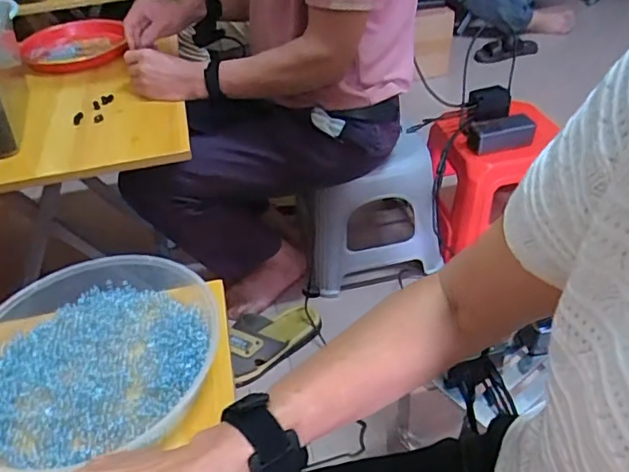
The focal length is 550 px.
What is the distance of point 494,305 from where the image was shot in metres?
0.370

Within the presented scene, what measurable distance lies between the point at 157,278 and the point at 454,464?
33.4 centimetres

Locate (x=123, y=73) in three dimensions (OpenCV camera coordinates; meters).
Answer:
(-0.340, -0.289, 0.978)

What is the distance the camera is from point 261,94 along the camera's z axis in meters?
0.881

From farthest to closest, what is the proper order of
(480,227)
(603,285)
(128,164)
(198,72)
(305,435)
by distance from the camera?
(480,227)
(198,72)
(128,164)
(305,435)
(603,285)

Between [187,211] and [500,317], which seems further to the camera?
[187,211]

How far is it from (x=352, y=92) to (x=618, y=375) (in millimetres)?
725

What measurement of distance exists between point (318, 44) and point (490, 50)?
139.4cm

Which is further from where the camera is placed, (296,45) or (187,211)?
(187,211)

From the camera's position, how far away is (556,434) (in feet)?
0.968

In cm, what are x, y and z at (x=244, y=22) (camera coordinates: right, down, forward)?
(-14.1, -42.9, 110.5)

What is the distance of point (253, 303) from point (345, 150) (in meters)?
0.423

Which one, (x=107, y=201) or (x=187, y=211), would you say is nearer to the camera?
(x=187, y=211)

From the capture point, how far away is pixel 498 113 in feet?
3.772

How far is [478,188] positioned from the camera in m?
1.136

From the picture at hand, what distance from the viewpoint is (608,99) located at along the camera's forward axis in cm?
25.0

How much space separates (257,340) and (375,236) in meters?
0.463

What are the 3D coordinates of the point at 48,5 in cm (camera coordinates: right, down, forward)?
(-63.6, -55.0, 131.3)

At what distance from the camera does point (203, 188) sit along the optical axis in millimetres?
924

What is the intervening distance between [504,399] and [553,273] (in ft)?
1.328

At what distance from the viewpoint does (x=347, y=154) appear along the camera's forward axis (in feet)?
3.156

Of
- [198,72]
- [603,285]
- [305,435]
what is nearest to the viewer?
[603,285]

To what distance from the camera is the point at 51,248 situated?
1.062m
